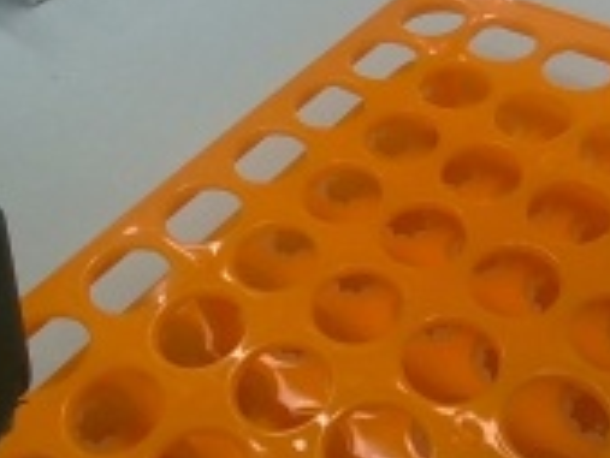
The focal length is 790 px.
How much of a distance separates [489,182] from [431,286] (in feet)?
0.12

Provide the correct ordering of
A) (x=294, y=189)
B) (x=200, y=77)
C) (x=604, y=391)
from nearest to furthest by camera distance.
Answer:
(x=604, y=391), (x=294, y=189), (x=200, y=77)

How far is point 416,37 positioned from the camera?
0.701 feet

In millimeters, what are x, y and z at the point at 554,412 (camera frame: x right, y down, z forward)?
(44, 33, 136)

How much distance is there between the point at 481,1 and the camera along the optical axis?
0.22 metres

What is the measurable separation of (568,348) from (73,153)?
0.19m

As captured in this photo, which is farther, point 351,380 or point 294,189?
point 294,189

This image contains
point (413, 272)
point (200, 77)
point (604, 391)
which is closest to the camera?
point (604, 391)

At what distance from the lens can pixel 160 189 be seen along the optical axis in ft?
0.62

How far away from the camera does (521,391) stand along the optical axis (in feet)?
0.45

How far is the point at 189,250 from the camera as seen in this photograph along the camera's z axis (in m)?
0.17

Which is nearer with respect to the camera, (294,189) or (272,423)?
(272,423)

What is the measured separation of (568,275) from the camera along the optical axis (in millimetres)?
152

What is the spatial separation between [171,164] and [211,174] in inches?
3.20

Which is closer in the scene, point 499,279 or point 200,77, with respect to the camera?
point 499,279

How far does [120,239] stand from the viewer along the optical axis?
17.8 centimetres

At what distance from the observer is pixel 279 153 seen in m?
0.20

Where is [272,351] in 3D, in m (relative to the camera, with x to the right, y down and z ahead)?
(-0.006, 0.024, 0.153)

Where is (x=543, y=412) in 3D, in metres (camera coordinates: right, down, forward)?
(0.042, 0.033, 0.137)

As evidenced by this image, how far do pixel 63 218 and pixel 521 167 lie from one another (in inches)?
5.90

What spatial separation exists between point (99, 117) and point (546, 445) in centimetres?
20.8

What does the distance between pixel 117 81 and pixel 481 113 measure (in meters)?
0.16

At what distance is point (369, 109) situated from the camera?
0.640ft
